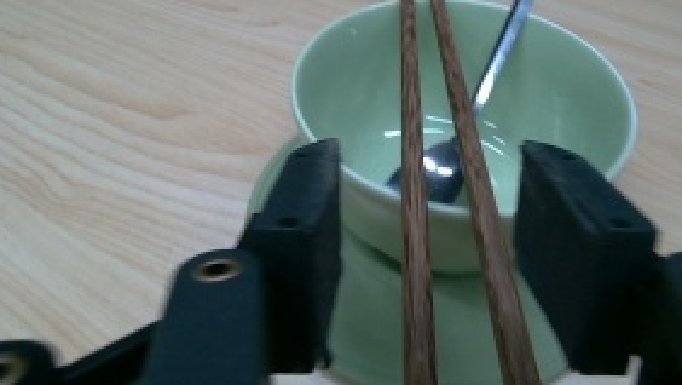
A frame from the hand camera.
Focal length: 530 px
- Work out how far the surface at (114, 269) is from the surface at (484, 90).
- 16.6 cm
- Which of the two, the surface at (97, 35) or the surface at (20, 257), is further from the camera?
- The surface at (97, 35)
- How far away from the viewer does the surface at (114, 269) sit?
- 21.8 cm
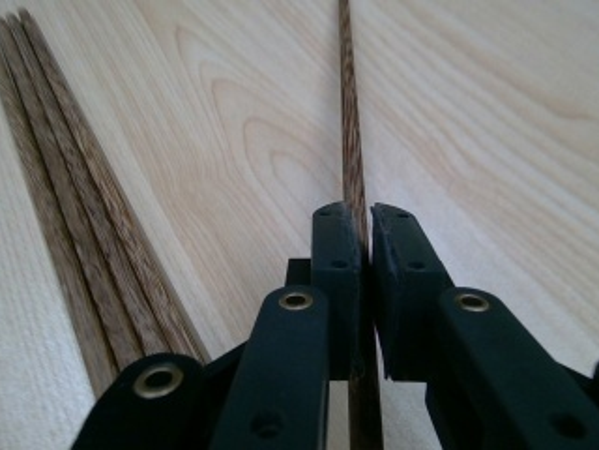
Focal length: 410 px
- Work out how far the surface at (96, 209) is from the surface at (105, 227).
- 0.9 cm
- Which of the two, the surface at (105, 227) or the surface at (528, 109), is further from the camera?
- The surface at (528, 109)
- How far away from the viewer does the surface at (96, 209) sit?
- 14.5 cm
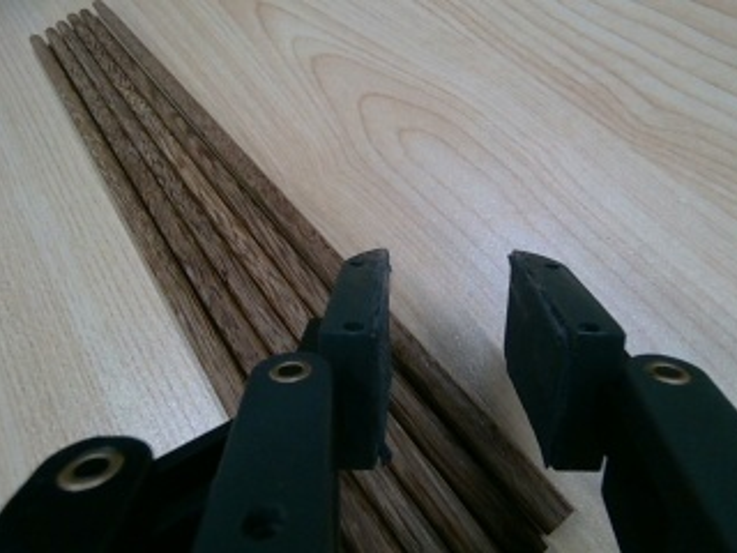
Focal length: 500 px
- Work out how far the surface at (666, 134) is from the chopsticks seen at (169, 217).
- 14.6 cm
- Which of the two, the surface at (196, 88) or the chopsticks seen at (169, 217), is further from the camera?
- The surface at (196, 88)
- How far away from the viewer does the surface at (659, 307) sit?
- 11.2 cm
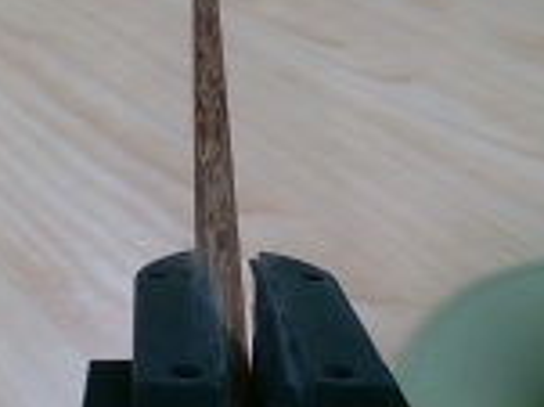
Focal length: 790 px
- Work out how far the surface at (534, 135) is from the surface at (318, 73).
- 8.4 cm
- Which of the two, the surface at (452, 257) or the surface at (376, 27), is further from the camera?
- The surface at (376, 27)
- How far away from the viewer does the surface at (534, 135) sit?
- 31.0 cm
